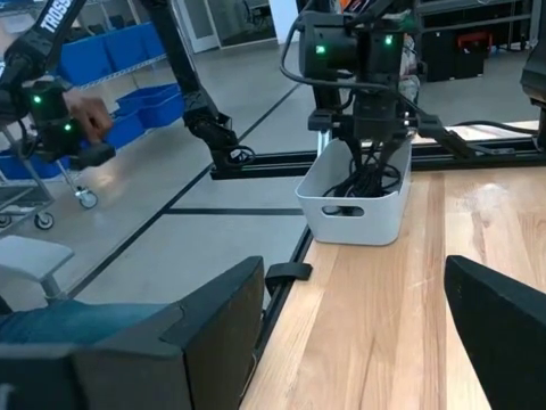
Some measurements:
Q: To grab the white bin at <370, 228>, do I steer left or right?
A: Right, that's it.
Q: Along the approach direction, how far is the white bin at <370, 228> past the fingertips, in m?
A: Close to 0.343 m.
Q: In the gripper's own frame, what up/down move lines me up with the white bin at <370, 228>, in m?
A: Go 0.139 m down.
